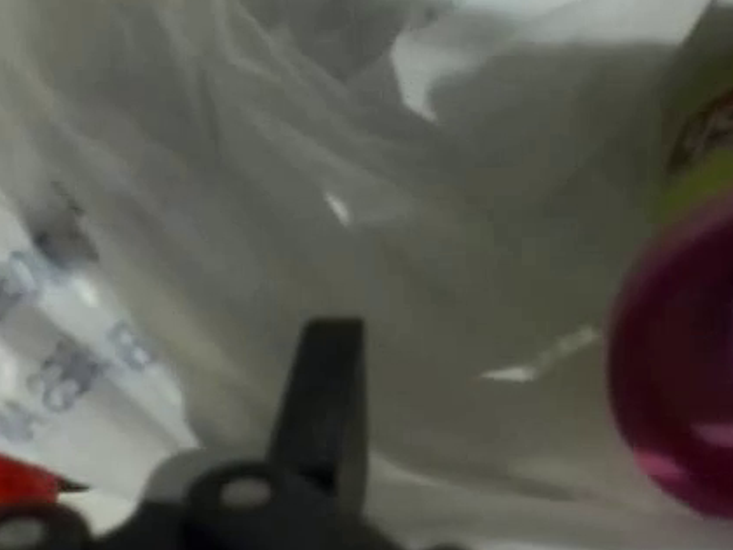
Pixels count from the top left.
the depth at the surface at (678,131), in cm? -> ~17.8 cm
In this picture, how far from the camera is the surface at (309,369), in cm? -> ~14.2 cm
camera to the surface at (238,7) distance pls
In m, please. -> ~0.185 m
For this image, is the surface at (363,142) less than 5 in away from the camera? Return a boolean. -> False
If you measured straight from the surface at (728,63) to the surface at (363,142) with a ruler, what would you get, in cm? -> ~5.5 cm
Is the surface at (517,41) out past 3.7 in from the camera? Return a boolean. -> True
